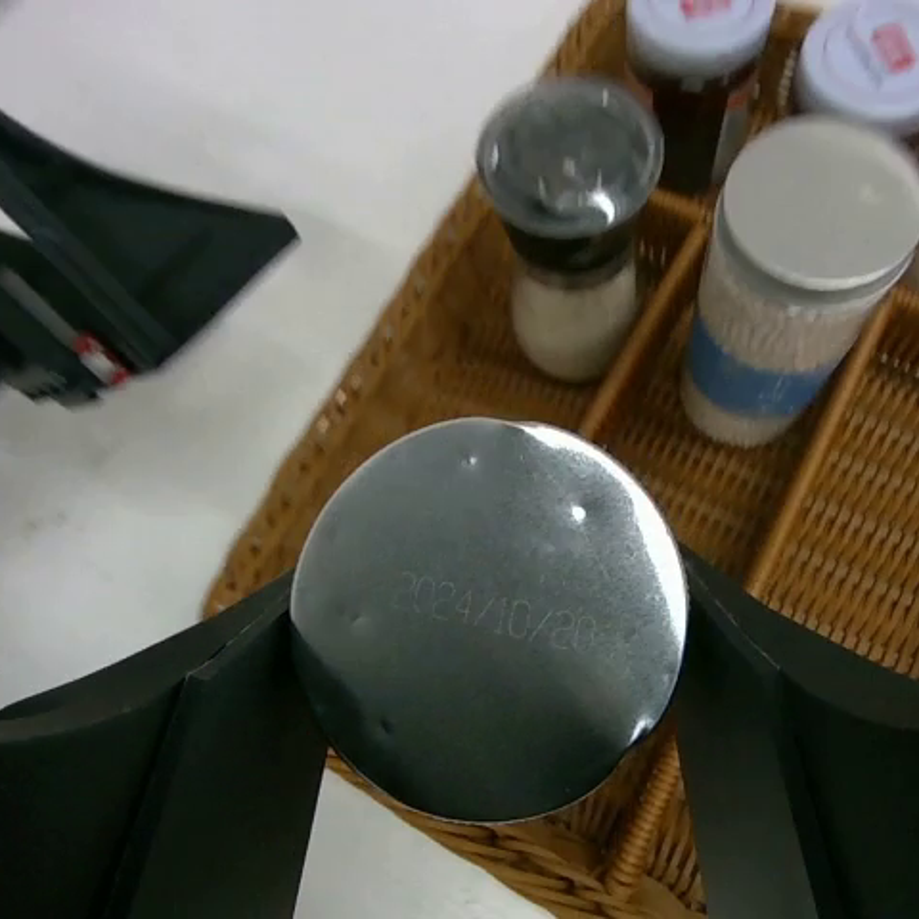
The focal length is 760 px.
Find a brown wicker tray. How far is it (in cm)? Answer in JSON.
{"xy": [870, 517], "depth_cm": 33.1}
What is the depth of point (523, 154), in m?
0.252
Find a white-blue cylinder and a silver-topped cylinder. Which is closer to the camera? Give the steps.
White-blue cylinder: at (812, 267), depth ≈ 21.0 cm
Silver-topped cylinder: at (489, 611), depth ≈ 10.3 cm
Compare the depths: 10.3 < 21.0
Answer: silver-topped cylinder
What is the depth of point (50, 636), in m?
0.362
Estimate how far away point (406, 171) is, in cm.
42.8
